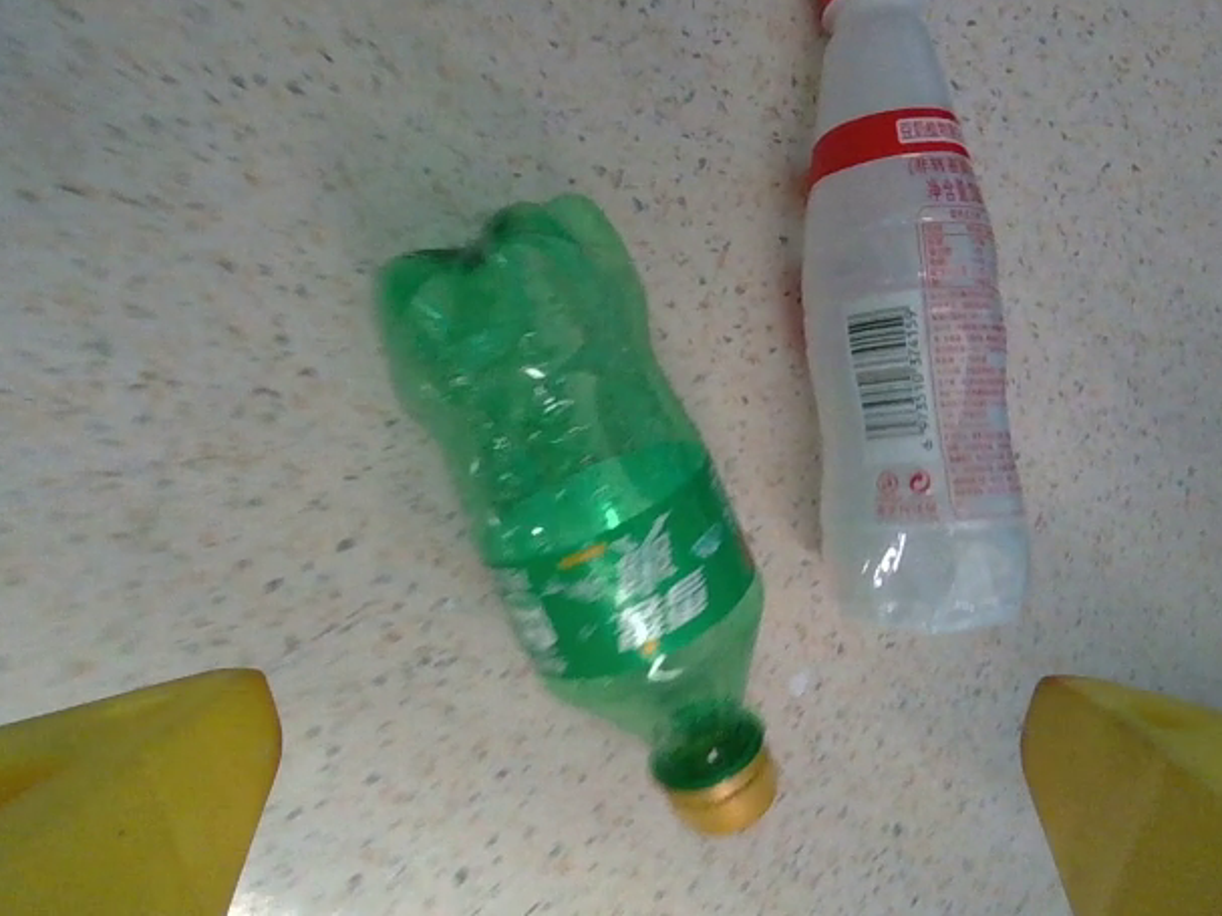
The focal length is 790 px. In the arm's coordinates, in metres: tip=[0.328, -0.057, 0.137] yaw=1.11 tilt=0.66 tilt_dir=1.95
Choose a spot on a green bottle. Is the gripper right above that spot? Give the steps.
Green bottle: pixel (598, 534)
Going straight down, the gripper lands at: (429, 561)
Offset right in the picture ≈ 0.022 m
Offset up in the picture ≈ 0.013 m
Picture right, in the arm's axes = (cos(yaw), sin(yaw)) = (cos(1.11), sin(1.11)) = (0.445, 0.896)
Picture up, in the arm's axes = (-sin(yaw), cos(yaw)) = (-0.896, 0.445)
Move = offset right × picture right + offset up × picture up = 0.022 × (0.445, 0.896) + 0.013 × (-0.896, 0.445) = (-0.002, 0.025) m
Target = tip + move = (0.328, -0.057) + (-0.002, 0.025) = (0.326, -0.032) m
Distance to move = √((-0.002)² + 0.025²) = 0.025 m
Lined up (within 0.02 m)? 0.025 ≥ 0.02, so no
